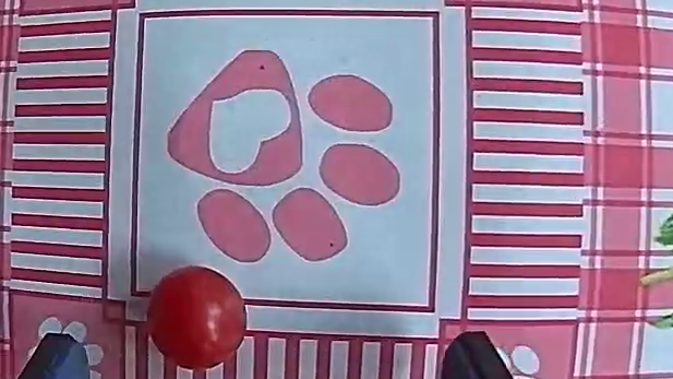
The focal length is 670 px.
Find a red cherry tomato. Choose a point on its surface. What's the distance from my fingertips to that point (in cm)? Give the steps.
Where the fingertips would meet: pixel (268, 360), depth ≈ 12.9 cm
Red cherry tomato: pixel (197, 324), depth ≈ 12.6 cm
Forward = object depth - fingertip depth = 12.6 - 12.9 = -0.3 cm
Right of the fingertips ≈ -1.4 cm
Down from the fingertips ≈ -0.8 cm
Total distance = √(forward² + right² + down²) = √((-0.3)² + (-1.4)² + (-0.8)²) = 1.6 cm
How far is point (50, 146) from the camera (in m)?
0.15
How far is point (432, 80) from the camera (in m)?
0.14
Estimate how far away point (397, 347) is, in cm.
13.6
